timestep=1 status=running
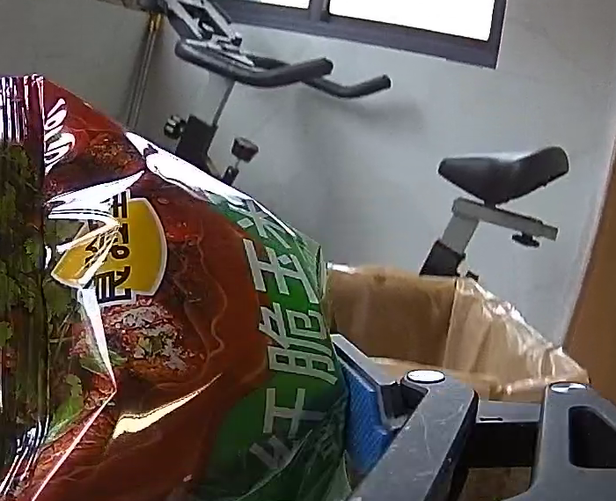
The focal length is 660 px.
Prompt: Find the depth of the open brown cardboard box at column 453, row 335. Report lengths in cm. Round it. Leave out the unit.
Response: 55

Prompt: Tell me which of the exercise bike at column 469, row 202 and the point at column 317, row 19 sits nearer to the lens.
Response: exercise bike at column 469, row 202

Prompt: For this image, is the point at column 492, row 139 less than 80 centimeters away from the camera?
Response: No.

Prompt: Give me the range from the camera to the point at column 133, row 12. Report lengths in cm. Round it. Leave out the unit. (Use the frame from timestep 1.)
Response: 157

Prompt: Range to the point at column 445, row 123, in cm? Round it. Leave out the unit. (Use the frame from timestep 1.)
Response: 138

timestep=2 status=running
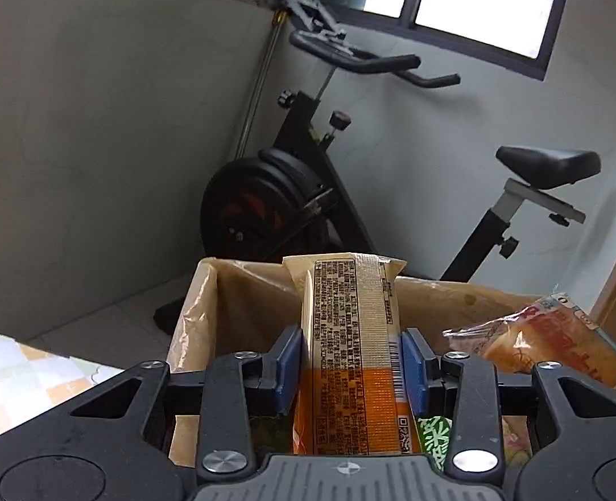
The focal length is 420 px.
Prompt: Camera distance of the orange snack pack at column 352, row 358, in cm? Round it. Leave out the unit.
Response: 14

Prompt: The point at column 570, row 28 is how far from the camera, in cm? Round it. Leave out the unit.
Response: 86

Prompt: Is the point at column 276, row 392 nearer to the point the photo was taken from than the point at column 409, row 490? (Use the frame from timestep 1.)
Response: No.

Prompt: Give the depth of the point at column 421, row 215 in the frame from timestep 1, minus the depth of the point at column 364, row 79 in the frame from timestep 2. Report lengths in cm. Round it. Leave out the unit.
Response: 19

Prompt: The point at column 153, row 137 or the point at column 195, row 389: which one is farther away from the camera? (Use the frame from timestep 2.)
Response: point at column 153, row 137

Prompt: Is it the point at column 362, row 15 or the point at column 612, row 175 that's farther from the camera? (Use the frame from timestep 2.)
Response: point at column 362, row 15

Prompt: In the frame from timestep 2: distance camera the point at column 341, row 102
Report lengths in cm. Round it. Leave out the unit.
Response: 131

